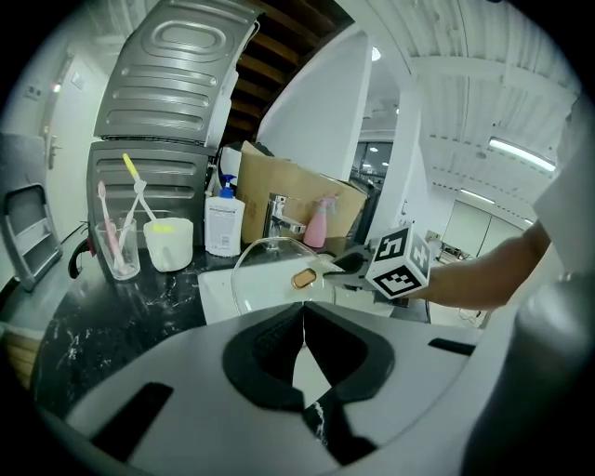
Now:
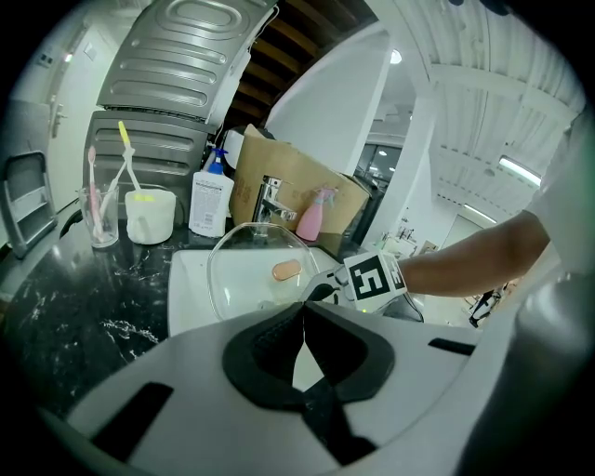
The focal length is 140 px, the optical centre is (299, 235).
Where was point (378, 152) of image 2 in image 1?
[369, 148]
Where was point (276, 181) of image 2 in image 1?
[282, 198]
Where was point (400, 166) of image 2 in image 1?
[393, 161]
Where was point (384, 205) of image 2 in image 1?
[382, 202]
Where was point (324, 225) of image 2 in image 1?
[329, 231]
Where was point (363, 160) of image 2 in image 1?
[355, 160]
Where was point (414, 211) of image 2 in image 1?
[412, 203]
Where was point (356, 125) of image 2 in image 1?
[346, 129]
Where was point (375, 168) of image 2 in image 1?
[368, 165]
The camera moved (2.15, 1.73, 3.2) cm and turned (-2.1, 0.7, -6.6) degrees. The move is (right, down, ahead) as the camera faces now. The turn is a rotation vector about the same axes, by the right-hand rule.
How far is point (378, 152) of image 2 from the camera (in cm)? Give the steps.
Same point in image 1: (369, 148)
Lens distortion: too large to triangulate
Depth by eye: about 495.3 cm
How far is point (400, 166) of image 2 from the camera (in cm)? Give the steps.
Same point in image 1: (393, 161)
Lens distortion: too large to triangulate
Depth by eye: about 127.9 cm
